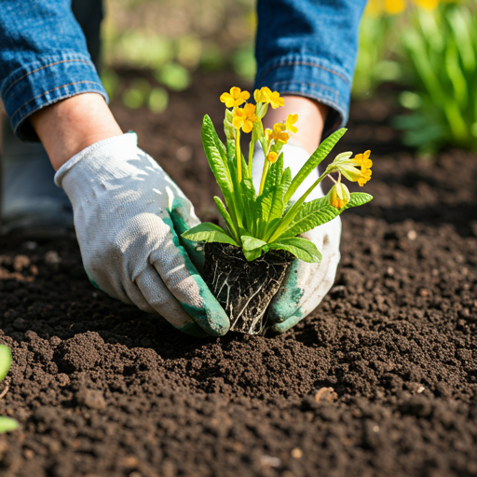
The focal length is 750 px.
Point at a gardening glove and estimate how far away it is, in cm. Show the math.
Pixel: (139, 234)
Endpoints: (87, 148), (200, 334)
Apparent size = √((200 - 87)² + (334 - 148)²) = 218 px
Real size ≈ 18.4 cm
Depth = focal length × real size / apparent size = 750 × 18.4 / 218 = 63.3 cm
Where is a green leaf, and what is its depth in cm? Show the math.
Pixel: (320, 213)
Endpoints: (278, 238), (368, 194)
Apparent size = √((368 - 278)² + (238 - 194)²) = 100 px
Real size ≈ 7.9 cm
Depth = focal length × real size / apparent size = 750 × 7.9 / 100 = 59.2 cm
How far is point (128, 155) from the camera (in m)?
0.66
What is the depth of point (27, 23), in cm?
65.2
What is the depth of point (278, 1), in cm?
72.8
